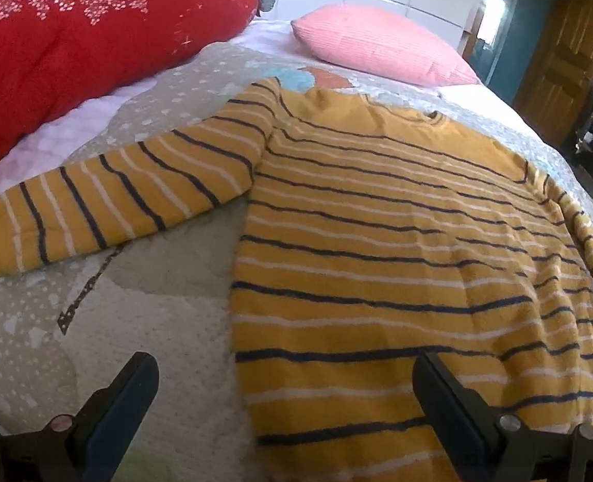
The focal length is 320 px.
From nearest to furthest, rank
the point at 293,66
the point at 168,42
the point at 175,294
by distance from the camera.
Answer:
the point at 175,294, the point at 168,42, the point at 293,66

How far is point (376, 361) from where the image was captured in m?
0.15

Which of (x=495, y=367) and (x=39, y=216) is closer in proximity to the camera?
(x=495, y=367)

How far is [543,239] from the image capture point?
27.3cm

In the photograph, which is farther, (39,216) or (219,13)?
(219,13)

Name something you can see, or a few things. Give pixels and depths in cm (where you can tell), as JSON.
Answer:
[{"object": "quilted bed", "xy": [31, 341], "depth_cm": 12.7}, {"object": "wooden door", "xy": [557, 53]}, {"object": "pink pillow", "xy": [377, 42], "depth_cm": 52.8}, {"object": "small yellow sweater", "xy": [392, 248], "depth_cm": 21.9}, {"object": "big red pillow", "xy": [31, 63]}]

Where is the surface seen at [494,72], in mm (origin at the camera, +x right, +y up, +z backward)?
(2004, 1733, -2415)

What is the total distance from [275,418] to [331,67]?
64.3cm

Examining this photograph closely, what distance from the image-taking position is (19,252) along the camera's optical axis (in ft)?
0.48

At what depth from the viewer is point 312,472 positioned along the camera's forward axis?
10.6 centimetres

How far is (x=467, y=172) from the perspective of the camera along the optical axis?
0.34m

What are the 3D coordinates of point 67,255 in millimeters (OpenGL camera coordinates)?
(-145, -7, -163)

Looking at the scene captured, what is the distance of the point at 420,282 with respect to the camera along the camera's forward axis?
198mm

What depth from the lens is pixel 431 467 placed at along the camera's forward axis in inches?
4.42

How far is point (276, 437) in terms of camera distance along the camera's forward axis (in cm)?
11.6

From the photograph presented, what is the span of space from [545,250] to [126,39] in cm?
56.8

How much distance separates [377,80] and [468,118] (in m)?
0.19

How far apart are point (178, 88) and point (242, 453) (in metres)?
0.43
